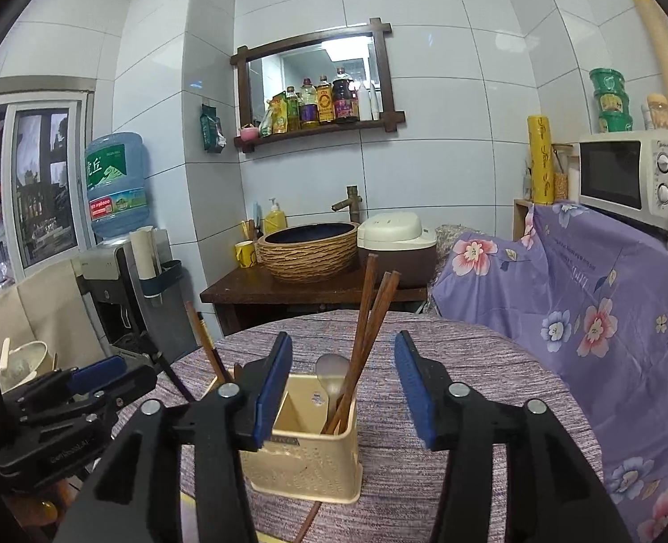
What's the camera depth reading for the spot at pixel (137, 251) (centimetres)? 74.0 centimeters
Report the depth value at the spot at pixel (119, 269). Measure in centimetres. 70.8 centimeters
Give the depth of the spot at pixel (344, 451) relative to the camera. Measure in centimetres. 18.2 centimeters
What depth would a depth sensor at the camera report for the spot at pixel (206, 301) (centimetres)? 93.2 centimeters
Depth to the spot at pixel (325, 137), please. Measure in centimetres. 110.3 centimeters
Distance, the spot at pixel (206, 301) to the spot at pixel (392, 139) (centimetres)? 99.4 centimeters
What's the depth to the spot at pixel (392, 139) (centimetres)? 105.4 centimeters
Taking depth into account, what's the distance between the spot at pixel (325, 137) and the spot at pixel (119, 269) (centimetres)? 97.9 centimeters
